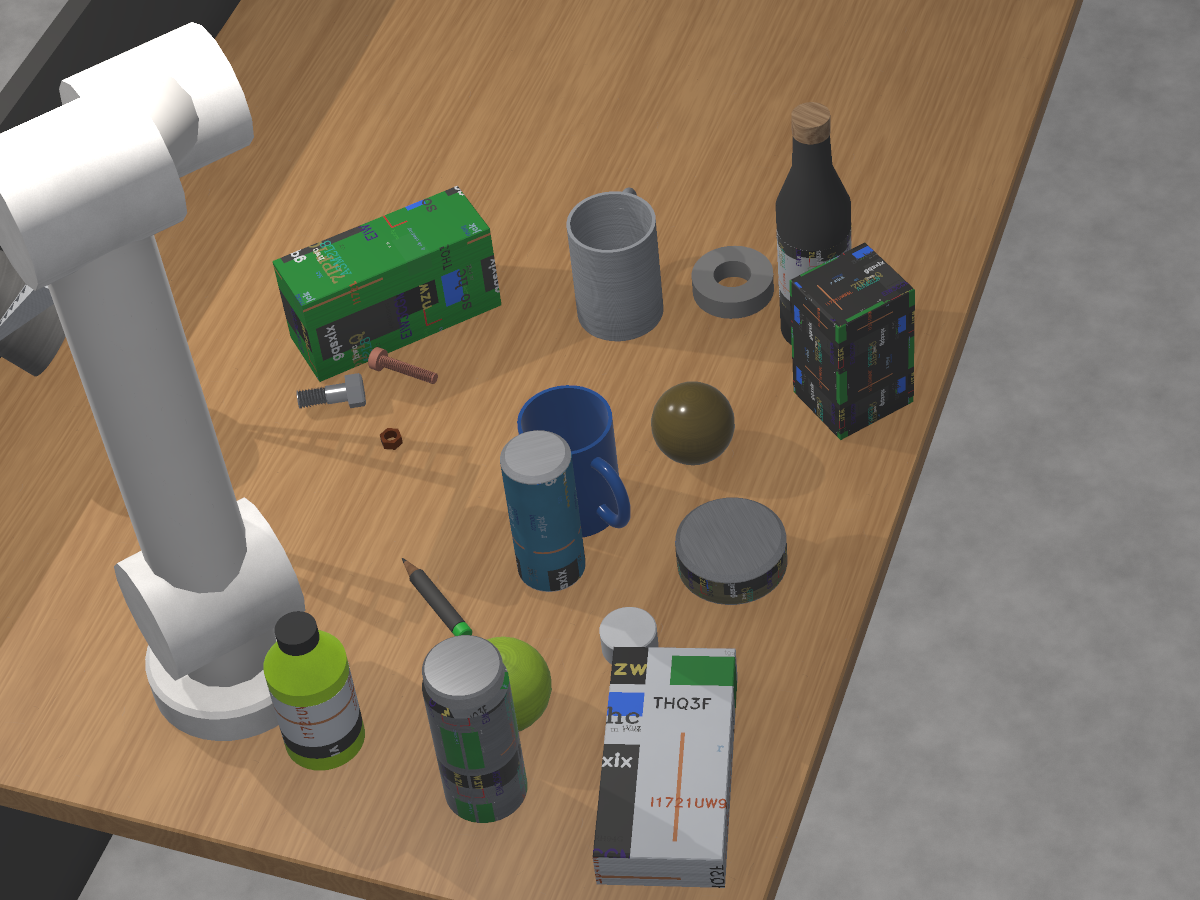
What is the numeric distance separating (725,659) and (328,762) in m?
0.300

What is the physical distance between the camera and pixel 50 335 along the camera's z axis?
204.8 centimetres

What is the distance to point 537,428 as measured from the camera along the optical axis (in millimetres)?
2028

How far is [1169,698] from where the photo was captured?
2.627m

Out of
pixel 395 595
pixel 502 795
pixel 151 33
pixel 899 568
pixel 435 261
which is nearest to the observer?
pixel 502 795

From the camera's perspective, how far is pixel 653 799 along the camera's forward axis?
1820 mm

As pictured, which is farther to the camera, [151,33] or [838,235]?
[151,33]

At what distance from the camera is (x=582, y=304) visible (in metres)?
2.166

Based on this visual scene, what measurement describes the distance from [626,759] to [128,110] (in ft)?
1.911

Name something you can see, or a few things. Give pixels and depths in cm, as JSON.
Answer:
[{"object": "box", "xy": [666, 768], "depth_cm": 183.7}, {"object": "bottle", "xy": [313, 694], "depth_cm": 183.8}]

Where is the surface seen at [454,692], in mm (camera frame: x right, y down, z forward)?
(-98, 164, 1752)

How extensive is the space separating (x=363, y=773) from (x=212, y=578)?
7.42 inches

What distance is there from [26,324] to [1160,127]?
65.29 inches

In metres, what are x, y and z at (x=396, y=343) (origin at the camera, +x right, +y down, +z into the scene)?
(-0.171, -0.090, 2.185)

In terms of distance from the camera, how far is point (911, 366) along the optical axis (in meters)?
2.070

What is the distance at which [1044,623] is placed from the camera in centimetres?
270.4

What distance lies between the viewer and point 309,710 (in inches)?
72.83
